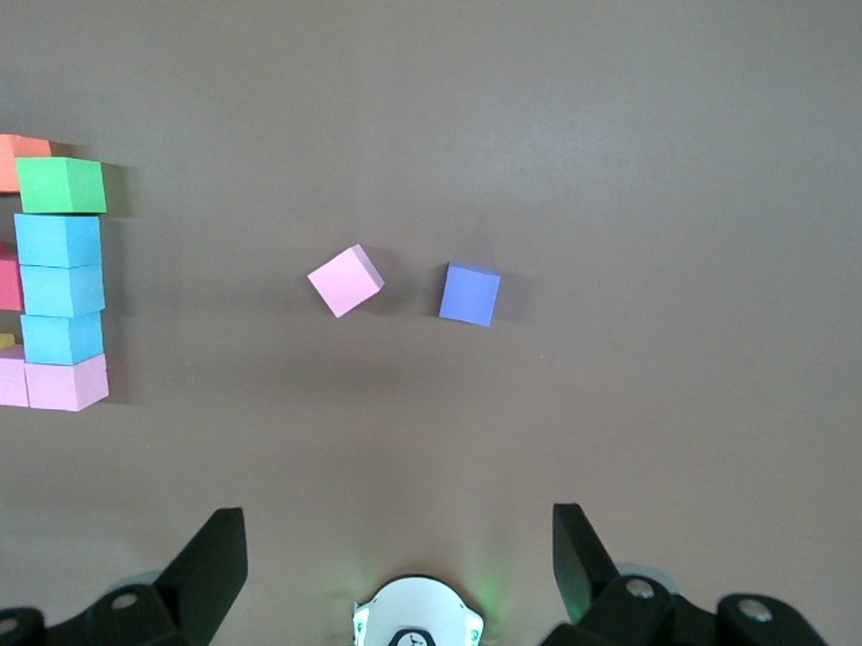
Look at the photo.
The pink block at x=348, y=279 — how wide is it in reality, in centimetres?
6.8 cm.
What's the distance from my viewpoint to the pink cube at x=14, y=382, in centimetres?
64.6 cm.
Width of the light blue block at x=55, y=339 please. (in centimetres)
5.7 cm.
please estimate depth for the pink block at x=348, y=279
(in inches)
23.4 in.
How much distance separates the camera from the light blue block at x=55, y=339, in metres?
0.631 m.
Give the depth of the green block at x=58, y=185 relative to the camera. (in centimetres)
59.1 cm.
